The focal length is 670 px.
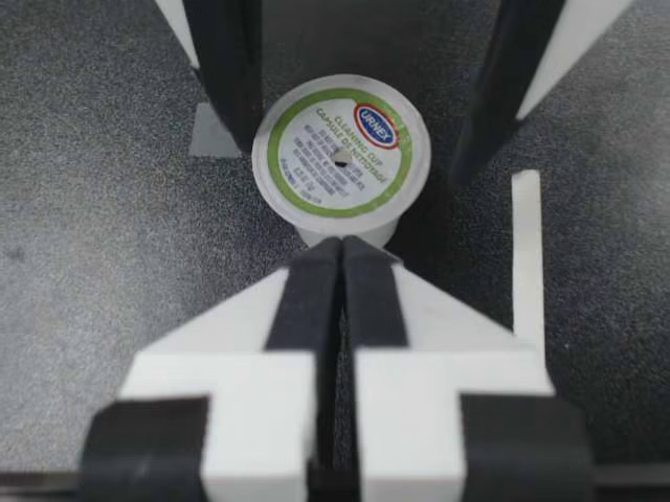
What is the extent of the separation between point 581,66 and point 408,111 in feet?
0.30

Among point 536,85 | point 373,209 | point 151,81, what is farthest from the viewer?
point 151,81

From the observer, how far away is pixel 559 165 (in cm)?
22.5

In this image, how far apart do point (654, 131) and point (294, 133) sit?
0.13m

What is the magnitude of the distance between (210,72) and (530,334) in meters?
0.12

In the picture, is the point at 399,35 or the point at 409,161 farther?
the point at 399,35

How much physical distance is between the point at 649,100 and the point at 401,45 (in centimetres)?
8.9

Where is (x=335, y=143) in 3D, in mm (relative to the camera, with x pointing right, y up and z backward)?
(1, 32, -184)

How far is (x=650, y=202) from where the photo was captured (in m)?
0.22

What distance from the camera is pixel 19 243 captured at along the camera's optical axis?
0.730 feet

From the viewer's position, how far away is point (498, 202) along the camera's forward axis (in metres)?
0.22

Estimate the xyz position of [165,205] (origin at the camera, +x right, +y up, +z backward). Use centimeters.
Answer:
(-5.6, 1.9, -22.5)

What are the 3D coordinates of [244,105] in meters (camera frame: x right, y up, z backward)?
(-0.020, 0.035, -0.151)

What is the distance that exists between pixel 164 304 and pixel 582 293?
132 millimetres

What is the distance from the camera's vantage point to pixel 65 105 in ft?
0.79

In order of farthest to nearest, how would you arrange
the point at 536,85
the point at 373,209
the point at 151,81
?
1. the point at 151,81
2. the point at 373,209
3. the point at 536,85

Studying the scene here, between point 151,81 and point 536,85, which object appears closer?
point 536,85

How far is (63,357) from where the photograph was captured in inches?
8.21

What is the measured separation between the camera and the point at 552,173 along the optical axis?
22.4cm

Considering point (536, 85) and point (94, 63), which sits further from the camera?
point (94, 63)

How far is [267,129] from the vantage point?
18.6 centimetres

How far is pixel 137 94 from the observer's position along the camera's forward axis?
0.24 m

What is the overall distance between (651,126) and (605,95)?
1.9cm
